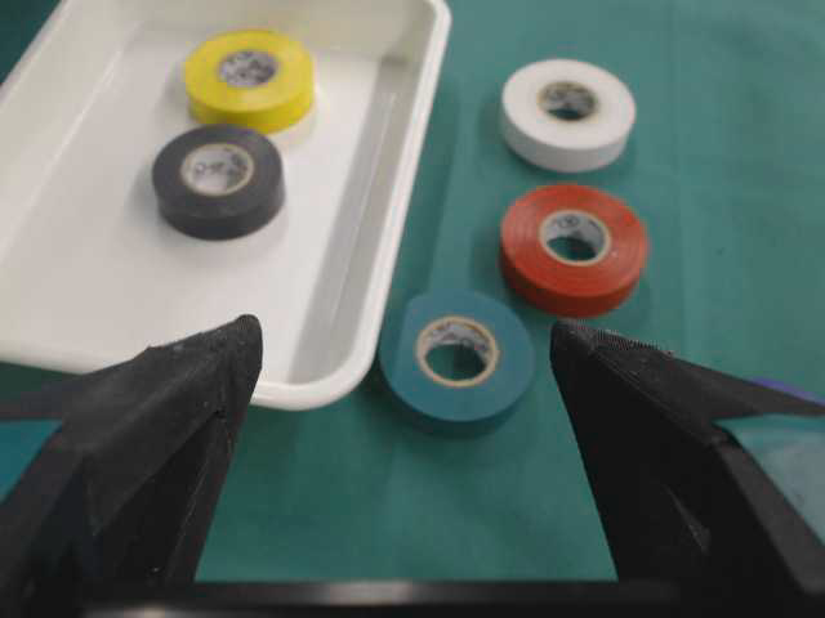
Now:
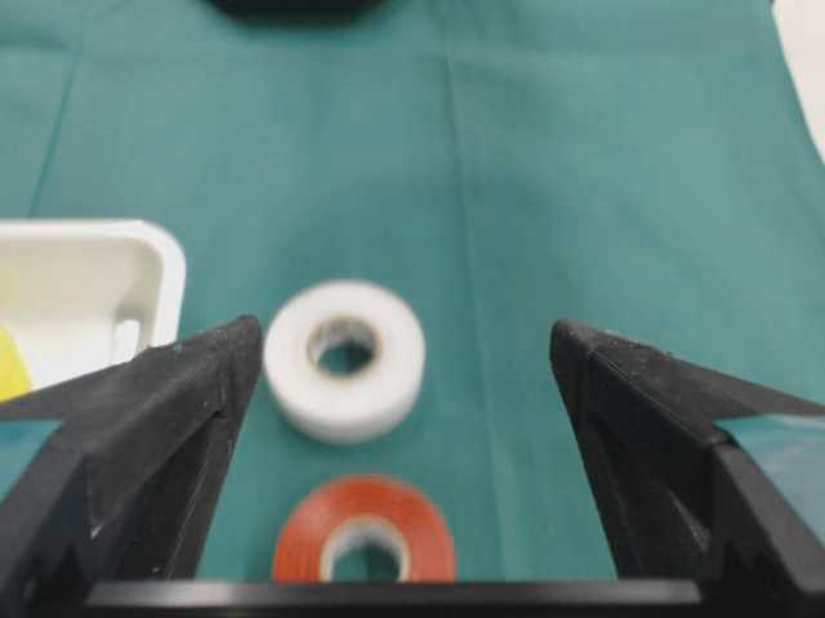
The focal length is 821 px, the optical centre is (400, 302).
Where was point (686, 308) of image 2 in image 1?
out of view
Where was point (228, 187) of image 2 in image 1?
out of view
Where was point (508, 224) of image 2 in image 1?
[710, 51]
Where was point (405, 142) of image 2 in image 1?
out of view
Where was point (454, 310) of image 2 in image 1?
[657, 102]
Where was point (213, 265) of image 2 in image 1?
[460, 43]
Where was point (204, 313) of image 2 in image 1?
[450, 73]
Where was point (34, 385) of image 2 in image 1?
[315, 98]
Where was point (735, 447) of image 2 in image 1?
on the gripper
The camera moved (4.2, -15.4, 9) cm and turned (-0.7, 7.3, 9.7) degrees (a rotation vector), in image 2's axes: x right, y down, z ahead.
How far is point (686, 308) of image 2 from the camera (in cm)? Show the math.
Match in image 1: out of view, so can't triangulate
Estimated depth ≈ 43.4 cm
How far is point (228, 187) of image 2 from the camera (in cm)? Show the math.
Match in image 1: out of view, so can't triangulate
Estimated depth ≈ 47.1 cm
